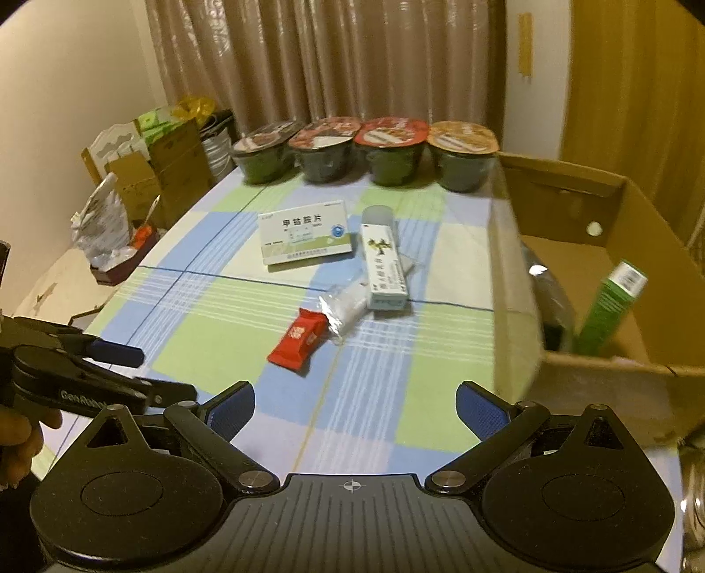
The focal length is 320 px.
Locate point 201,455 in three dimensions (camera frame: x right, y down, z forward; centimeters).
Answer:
(-3.4, 3.4, 6.4)

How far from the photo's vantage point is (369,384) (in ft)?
1.025

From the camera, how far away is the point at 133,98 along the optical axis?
134.1 cm

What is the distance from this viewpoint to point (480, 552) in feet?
0.125

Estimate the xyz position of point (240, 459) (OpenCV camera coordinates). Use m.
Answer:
(-0.024, 0.033, 0.065)

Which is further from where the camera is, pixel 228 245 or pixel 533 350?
pixel 228 245

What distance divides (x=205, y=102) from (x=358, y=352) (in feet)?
5.433

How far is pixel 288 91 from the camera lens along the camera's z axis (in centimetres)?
130.8

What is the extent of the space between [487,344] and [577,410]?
149 mm

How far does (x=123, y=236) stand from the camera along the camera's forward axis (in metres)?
1.012

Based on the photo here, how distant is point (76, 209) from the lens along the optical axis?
1172 millimetres

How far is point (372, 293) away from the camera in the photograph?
34.2 centimetres

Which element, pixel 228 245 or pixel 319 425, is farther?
pixel 228 245

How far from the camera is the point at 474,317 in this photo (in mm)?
356

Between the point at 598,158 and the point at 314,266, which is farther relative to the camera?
the point at 598,158

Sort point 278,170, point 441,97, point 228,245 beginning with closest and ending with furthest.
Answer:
point 228,245 < point 278,170 < point 441,97

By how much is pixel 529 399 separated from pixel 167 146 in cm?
139.3

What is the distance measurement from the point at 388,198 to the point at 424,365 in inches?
13.52

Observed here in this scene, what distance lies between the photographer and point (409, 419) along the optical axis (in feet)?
0.921

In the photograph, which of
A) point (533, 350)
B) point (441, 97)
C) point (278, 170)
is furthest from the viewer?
point (441, 97)

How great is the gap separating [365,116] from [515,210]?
4.076 feet

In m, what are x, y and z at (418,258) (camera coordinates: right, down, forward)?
(0.091, -0.065, 0.436)

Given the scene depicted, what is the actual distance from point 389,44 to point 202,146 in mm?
982
